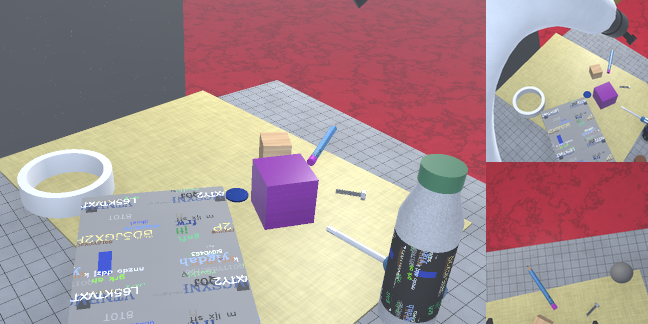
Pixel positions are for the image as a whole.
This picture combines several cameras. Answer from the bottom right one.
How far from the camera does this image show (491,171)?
1474mm

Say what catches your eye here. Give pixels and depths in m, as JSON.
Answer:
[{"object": "bolt", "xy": [593, 309], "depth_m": 0.318}, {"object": "pencil", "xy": [542, 288], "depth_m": 0.330}, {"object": "ball", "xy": [621, 272], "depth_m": 0.306}]

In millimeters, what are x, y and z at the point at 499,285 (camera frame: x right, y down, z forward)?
(-148, 92, 345)

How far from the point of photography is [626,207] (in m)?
1.330

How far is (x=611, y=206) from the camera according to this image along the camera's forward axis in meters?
1.337

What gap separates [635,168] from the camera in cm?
142.3

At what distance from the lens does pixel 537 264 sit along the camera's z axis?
0.356m

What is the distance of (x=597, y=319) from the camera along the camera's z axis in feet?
1.046

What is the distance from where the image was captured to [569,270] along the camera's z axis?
0.351 metres

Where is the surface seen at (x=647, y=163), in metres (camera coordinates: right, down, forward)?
(0.596, -0.588, 1.432)

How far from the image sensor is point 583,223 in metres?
1.303
